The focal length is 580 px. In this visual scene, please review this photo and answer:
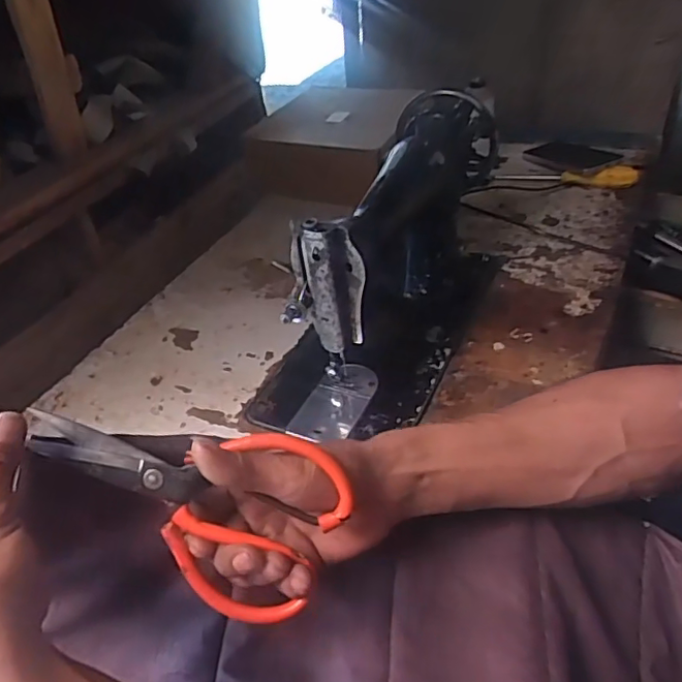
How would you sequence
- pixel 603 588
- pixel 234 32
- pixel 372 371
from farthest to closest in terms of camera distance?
pixel 234 32 → pixel 372 371 → pixel 603 588

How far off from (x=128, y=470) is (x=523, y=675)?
0.277 metres

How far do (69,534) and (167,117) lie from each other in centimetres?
78.6

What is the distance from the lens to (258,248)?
0.884 meters

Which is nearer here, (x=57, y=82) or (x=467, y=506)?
(x=467, y=506)

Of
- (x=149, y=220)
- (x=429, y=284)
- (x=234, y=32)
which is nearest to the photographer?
(x=429, y=284)

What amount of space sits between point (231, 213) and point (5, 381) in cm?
47.4

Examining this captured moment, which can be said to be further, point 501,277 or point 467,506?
point 501,277

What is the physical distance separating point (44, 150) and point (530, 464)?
811 millimetres

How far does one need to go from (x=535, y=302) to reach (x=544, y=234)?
15.6 centimetres

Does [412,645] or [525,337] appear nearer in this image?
[412,645]

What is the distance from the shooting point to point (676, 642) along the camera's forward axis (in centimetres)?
45.6

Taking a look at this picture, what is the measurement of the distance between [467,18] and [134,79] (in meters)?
0.621

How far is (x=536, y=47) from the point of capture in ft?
3.742

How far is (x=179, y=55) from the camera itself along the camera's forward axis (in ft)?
3.424

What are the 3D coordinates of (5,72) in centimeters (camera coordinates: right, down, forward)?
(-46.9, -37.5, 81.5)

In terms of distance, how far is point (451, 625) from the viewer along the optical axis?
0.392 m

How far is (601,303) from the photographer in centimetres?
68.4

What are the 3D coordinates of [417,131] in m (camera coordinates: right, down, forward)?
(0.090, -0.246, 0.685)

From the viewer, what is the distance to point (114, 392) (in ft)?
2.207

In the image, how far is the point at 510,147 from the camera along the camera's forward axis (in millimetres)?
1052

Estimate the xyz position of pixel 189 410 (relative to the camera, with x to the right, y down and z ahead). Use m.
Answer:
(-0.165, 0.076, 0.634)

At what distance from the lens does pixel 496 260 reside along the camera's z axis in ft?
2.579
